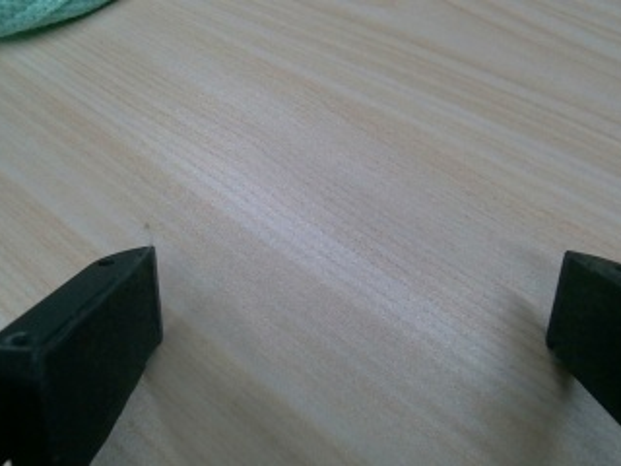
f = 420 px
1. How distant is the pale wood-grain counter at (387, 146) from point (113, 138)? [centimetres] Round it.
~8 centimetres
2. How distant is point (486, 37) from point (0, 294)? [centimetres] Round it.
~17 centimetres
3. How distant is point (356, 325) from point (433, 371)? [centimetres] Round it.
~2 centimetres
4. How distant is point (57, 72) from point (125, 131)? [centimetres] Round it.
~4 centimetres
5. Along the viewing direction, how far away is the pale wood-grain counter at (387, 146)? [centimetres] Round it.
It's 12 centimetres away.
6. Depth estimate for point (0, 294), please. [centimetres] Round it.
I'd say 10 centimetres.
